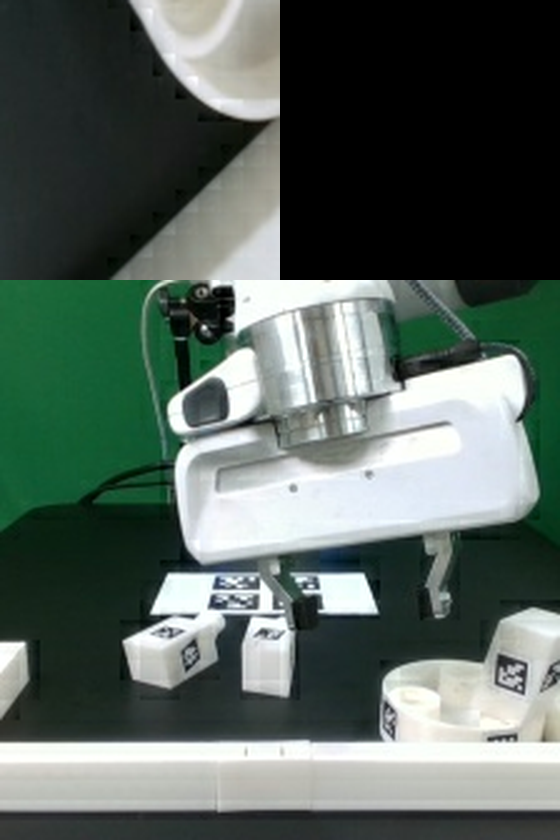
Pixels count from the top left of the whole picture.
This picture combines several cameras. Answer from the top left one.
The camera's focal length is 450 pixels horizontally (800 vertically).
From the seat at <261, 21>, how far is the surface at <148, 83>? A rough figure will do.
Answer:
42 mm
Depth of the seat at <261, 21> from the viewer? A rough figure will do.
Answer:
155 mm
How far does the camera sit from the surface at <241, 89>? A rough figure will do.
Answer:
143 mm
How much is the distance from the surface at <74, 49> to the surface at <43, 142>? A rough figure will do.
Answer:
22 mm
